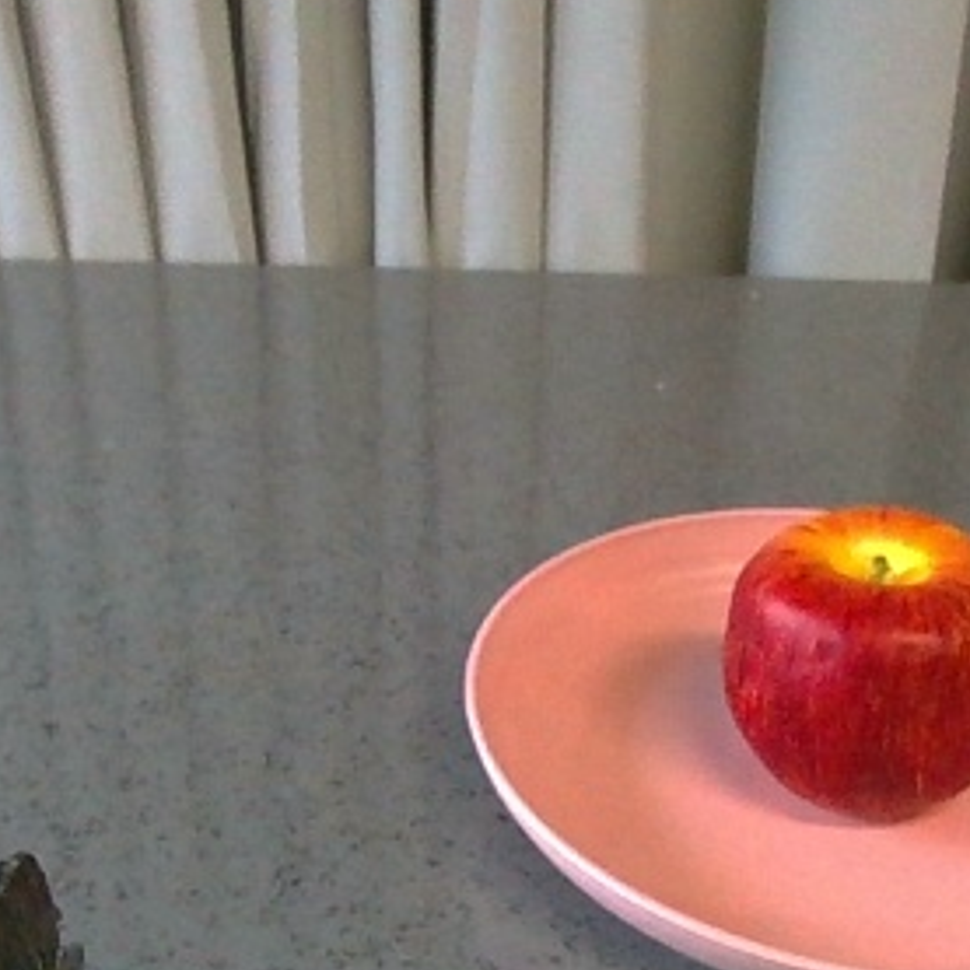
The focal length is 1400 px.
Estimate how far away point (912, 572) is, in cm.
31.3
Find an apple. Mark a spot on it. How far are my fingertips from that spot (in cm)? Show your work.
Where the fingertips would meet: at (615, 875), depth ≈ 10.2 cm
Apple: at (880, 628), depth ≈ 30.2 cm
Ahead = object depth - fingertip depth = 30.2 - 10.2 = 20.0 cm
Right of the fingertips ≈ 7.5 cm
Down from the fingertips ≈ -1.1 cm
Straight-line distance = sqrt(ahead^2 + right^2 + down^2) = sqrt(20.0^2 + 7.5^2 + (-1.1)^2) = 21.4 cm
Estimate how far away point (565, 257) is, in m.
0.719
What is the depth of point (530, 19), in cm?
64.8
